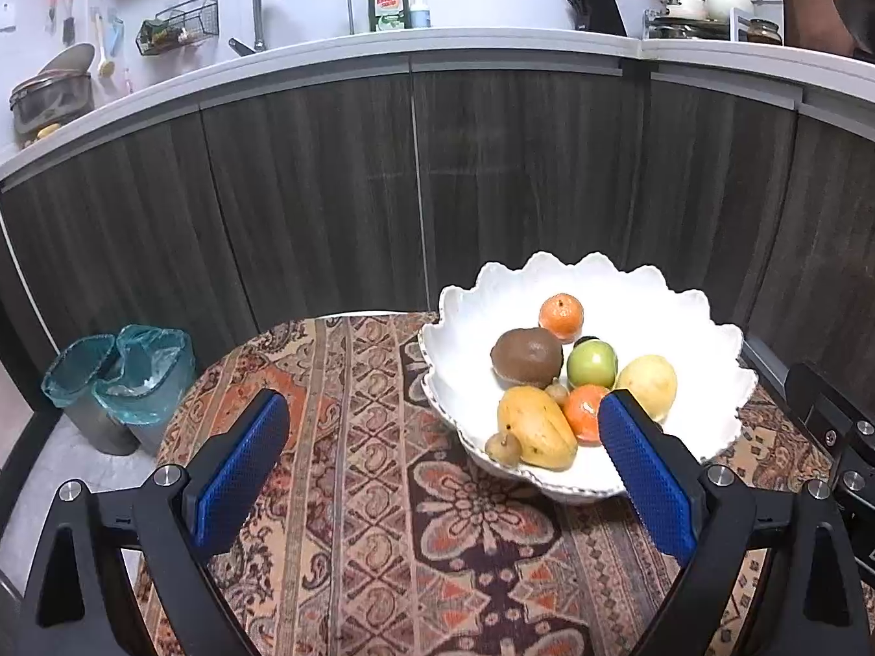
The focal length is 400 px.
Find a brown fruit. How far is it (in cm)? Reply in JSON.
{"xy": [525, 357], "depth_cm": 31.6}
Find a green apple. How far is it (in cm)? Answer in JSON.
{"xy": [594, 360], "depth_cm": 30.6}
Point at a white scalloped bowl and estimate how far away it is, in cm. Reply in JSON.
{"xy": [634, 310], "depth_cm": 38.4}
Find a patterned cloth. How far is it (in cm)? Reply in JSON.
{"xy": [377, 559], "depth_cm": 21.5}
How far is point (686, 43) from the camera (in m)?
0.453
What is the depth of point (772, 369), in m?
0.398
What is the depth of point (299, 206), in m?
0.711
